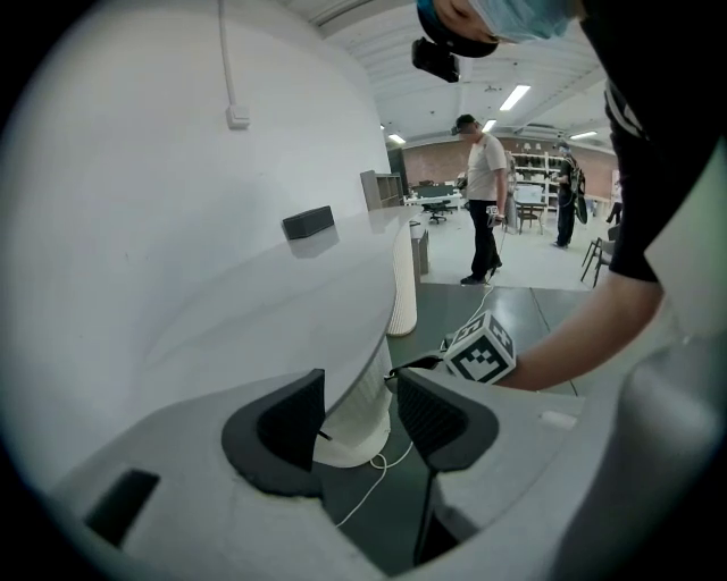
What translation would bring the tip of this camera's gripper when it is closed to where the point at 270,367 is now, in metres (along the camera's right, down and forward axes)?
(-0.103, 0.027, 0.045)

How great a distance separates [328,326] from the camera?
19.2 centimetres

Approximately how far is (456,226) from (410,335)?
3.758 meters

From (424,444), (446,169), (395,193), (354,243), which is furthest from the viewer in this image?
(446,169)

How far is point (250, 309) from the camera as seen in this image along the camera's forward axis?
0.266 metres

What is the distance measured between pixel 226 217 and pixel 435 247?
297.8cm

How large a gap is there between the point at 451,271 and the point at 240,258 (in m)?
2.225

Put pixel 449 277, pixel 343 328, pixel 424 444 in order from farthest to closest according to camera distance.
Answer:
pixel 449 277
pixel 343 328
pixel 424 444

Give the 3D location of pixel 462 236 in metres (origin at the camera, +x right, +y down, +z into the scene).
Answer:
(1.984, -1.045, 3.085)

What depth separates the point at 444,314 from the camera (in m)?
1.187

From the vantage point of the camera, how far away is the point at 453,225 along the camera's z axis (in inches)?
151.32

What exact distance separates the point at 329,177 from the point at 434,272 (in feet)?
5.660

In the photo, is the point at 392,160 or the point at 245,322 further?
the point at 392,160

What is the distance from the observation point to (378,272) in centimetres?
27.4

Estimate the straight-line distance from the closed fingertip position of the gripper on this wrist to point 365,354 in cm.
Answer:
4.0

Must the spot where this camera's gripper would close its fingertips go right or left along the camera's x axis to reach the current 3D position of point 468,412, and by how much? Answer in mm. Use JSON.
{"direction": "right", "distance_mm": 36}

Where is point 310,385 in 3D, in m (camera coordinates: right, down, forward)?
(-0.030, 0.055, 0.088)

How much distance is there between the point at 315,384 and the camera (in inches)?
3.63

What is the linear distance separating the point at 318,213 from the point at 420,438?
0.802 metres

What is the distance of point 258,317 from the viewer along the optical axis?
239 mm

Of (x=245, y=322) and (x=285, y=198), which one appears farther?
(x=285, y=198)

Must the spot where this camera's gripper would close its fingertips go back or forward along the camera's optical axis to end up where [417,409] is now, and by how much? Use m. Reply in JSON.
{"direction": "back", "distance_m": 0.024}

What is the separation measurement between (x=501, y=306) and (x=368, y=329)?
1.421 m

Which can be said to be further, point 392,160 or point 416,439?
point 392,160

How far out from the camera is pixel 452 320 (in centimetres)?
112.2

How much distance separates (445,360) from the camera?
0.638 ft

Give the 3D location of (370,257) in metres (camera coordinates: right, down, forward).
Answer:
(0.014, -0.063, 0.339)
